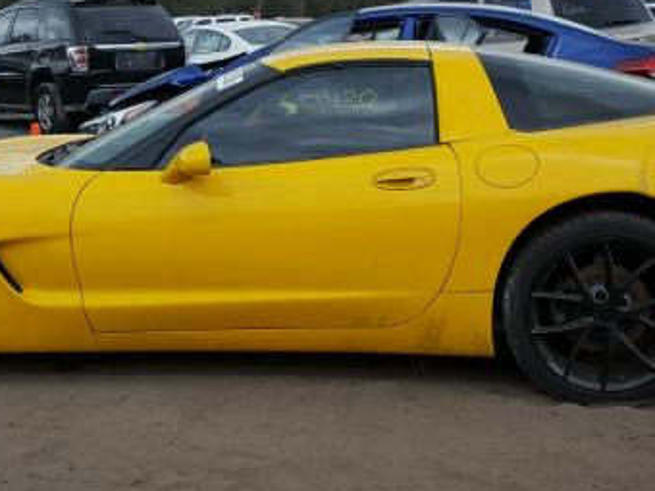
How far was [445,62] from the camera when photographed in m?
4.57

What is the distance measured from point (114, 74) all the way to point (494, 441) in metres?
10.7

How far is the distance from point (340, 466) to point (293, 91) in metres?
1.59

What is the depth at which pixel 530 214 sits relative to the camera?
420cm

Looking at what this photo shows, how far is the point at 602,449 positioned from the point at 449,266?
0.86 m

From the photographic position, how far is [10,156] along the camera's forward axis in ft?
16.6

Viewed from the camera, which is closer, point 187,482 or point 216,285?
point 187,482

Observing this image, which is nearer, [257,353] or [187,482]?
[187,482]

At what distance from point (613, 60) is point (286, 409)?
521 centimetres

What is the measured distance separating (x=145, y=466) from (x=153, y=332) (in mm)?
793

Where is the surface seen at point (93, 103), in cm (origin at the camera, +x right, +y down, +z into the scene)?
(-278, -169, 1335)

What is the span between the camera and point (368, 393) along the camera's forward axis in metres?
4.37

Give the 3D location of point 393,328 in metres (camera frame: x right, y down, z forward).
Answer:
(0.25, 0.31, 4.33)

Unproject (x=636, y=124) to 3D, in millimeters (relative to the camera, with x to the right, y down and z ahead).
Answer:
(1184, -466, 4381)

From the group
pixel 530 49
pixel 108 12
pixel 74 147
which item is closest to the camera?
pixel 74 147

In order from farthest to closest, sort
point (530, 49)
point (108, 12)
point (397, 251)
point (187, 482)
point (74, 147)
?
point (108, 12)
point (530, 49)
point (74, 147)
point (397, 251)
point (187, 482)

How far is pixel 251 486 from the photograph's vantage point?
3549mm

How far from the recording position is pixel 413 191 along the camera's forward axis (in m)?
4.26

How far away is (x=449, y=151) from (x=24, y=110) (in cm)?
1129

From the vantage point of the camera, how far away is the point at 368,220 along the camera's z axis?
4251mm

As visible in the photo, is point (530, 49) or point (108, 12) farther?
point (108, 12)

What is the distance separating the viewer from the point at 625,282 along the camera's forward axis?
421cm

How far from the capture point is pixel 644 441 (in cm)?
390
